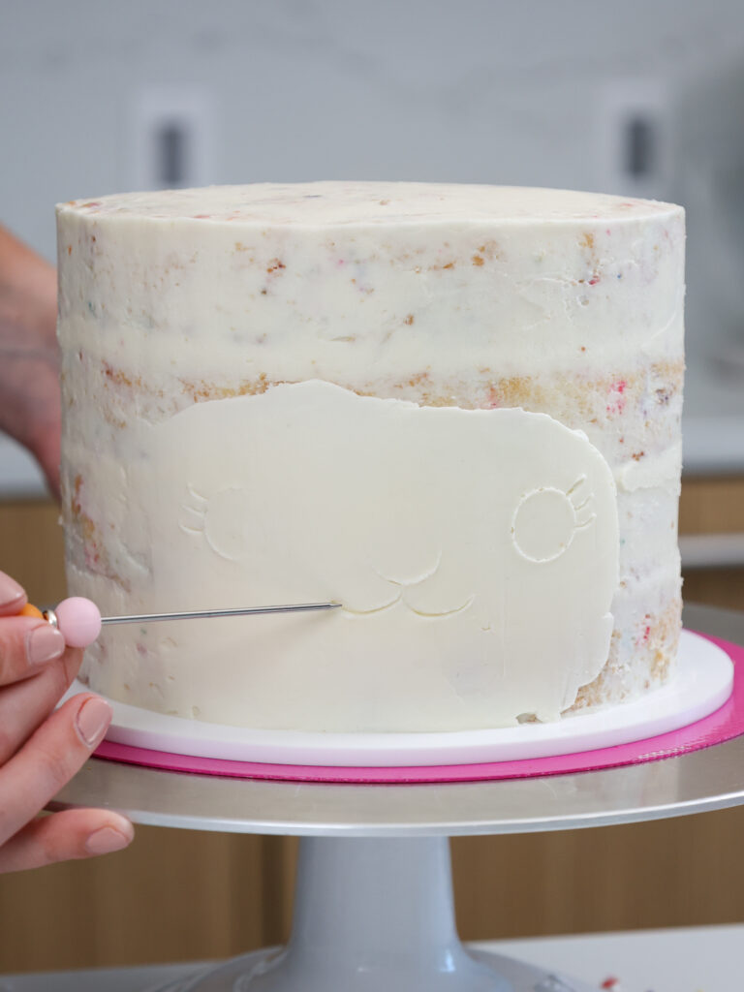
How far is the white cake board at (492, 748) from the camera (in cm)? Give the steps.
Endpoints: (108, 740), (732, 664)
True size: about 37.5 cm
Size in the image = sqrt((732 - 108)^2 + (740 - 664)^2) = 629 px
Focal length: about 1450 px
Distance = focal length * true size / size in the image = 1450 * 37.5 / 629 = 86.4 cm
